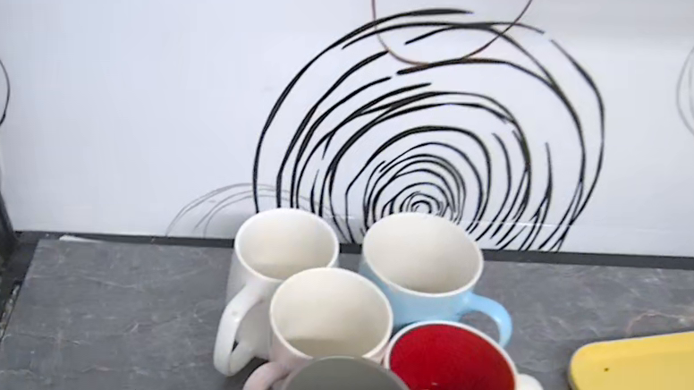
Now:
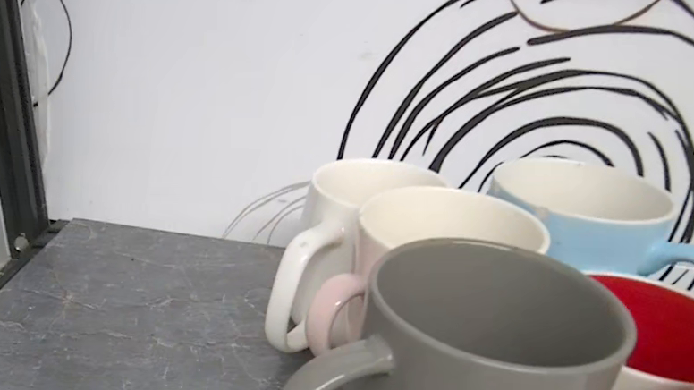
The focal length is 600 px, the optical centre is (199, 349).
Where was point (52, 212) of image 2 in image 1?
[15, 224]
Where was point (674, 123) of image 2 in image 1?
[511, 126]
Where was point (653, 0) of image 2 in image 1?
[490, 39]
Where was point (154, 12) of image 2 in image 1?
[81, 60]
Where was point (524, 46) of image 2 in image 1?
[394, 75]
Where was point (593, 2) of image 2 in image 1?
[445, 42]
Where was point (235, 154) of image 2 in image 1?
[168, 167]
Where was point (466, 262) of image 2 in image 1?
[336, 369]
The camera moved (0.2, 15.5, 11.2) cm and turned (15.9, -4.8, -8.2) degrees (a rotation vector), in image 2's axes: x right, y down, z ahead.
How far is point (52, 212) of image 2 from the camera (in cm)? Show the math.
Same point in image 1: (15, 224)
Lens distortion: small, but non-square pixels can throw off triangulation
Depth: about 56.8 cm
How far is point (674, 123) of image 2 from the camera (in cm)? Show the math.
Same point in image 1: (511, 126)
Lens distortion: small, but non-square pixels can throw off triangulation
Depth: about 41.8 cm
